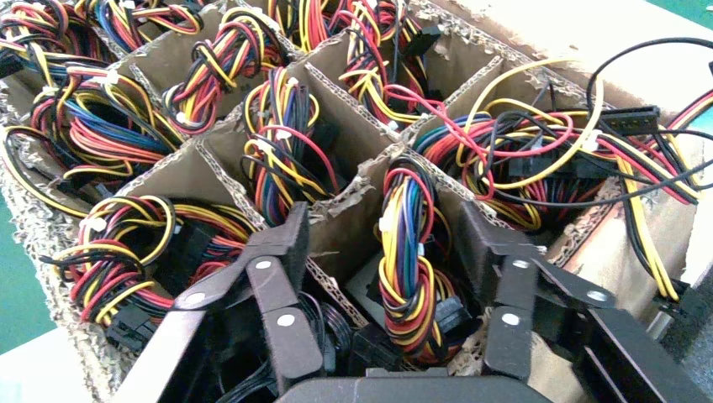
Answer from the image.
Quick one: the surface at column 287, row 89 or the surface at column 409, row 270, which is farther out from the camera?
The surface at column 287, row 89.
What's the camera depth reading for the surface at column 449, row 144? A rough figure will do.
About 19 centimeters.
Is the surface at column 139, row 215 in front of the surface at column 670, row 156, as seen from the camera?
No.
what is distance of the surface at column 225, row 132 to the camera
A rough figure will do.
About 22 centimeters.
